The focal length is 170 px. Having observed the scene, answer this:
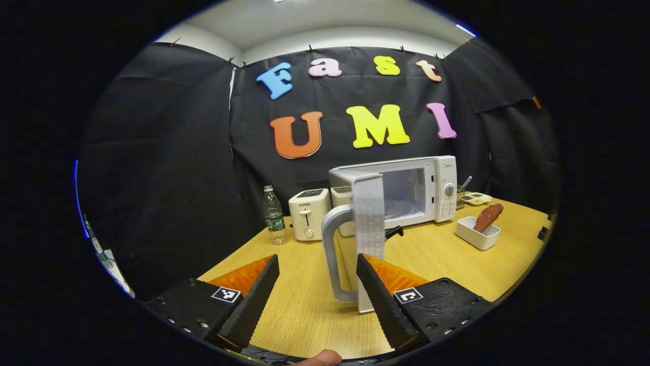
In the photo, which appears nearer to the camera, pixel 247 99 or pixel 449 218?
pixel 449 218

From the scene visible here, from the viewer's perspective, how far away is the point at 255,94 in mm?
817

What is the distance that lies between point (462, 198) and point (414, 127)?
539 mm

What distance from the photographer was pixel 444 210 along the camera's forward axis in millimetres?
398

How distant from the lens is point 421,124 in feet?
2.511

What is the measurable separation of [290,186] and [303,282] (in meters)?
0.628

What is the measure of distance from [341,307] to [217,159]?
86.1 centimetres

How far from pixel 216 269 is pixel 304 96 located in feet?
3.298

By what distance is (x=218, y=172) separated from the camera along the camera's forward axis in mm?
709

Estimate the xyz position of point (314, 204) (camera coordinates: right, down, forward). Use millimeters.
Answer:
(-24, 60, 461)

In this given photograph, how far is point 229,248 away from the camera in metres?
0.698

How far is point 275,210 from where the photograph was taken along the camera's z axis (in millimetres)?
463

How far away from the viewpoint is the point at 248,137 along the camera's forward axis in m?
0.824

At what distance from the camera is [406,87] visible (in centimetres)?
76.8

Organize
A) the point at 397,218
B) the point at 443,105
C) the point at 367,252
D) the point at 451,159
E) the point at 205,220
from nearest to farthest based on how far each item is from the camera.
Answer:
the point at 367,252 < the point at 451,159 < the point at 397,218 < the point at 205,220 < the point at 443,105

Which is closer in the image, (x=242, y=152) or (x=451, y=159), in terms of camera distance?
(x=451, y=159)

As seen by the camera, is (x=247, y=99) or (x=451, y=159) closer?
(x=451, y=159)

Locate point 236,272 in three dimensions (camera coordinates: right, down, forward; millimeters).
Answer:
(-66, 76, 95)

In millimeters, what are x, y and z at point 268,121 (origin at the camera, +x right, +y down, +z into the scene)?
(-315, -417, 833)

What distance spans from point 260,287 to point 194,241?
747mm

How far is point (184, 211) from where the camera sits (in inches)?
20.58

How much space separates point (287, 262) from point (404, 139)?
2.863 ft

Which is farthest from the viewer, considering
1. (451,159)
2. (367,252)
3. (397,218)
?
(397,218)
